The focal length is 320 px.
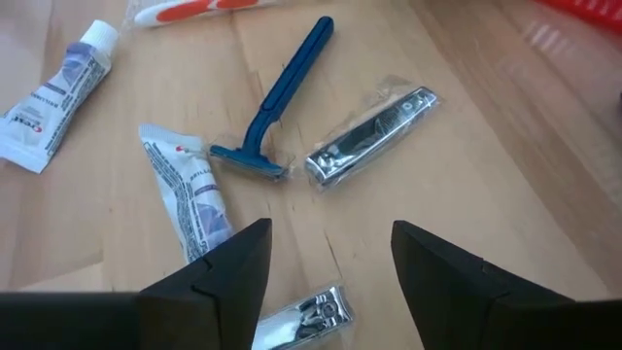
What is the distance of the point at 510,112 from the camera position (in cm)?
16.1

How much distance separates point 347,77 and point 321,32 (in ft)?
0.105

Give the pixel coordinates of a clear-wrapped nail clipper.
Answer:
[374, 135]

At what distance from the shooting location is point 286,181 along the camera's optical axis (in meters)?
0.156

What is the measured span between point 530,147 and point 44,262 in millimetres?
241

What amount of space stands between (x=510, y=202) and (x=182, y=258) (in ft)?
0.495

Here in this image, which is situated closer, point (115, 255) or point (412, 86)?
point (115, 255)

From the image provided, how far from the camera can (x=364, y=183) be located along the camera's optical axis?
15.1 centimetres

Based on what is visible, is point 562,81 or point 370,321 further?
point 562,81

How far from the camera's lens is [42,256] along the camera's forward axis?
0.152 metres

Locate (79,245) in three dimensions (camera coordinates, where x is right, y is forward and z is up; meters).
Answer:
(-0.112, 0.152, -0.033)

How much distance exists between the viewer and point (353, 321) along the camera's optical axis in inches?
4.91

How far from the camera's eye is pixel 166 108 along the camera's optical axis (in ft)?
0.610

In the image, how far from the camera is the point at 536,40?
180 mm

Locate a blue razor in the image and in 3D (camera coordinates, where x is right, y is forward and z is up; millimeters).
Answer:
(277, 102), at (-16, 160, 38)

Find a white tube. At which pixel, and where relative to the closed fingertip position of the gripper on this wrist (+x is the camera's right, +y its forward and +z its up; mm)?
(190, 198), offset (-61, 25, 9)

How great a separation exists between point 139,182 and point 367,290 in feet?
0.415

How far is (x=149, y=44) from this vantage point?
0.213 meters

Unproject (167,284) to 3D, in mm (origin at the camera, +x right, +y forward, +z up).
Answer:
(-28, 62, -21)

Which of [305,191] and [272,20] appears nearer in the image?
[305,191]
